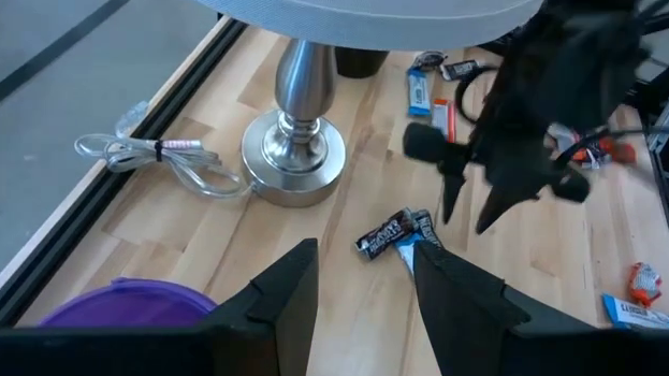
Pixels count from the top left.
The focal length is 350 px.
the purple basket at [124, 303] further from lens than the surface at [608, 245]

no

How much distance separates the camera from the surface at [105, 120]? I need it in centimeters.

138

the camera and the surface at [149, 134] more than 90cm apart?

no

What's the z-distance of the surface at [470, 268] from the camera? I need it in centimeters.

8

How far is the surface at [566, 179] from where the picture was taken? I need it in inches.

13

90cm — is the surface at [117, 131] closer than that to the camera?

yes

